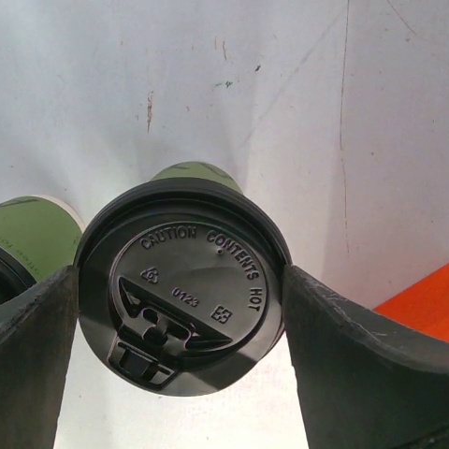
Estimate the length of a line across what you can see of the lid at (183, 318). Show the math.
Actual span ≈ 8.6 cm
Endpoints: (183, 179), (183, 395)
Span in pixels = 395 - 179 = 216 px
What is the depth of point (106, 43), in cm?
23.0
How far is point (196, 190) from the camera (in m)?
0.14
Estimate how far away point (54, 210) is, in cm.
24.4
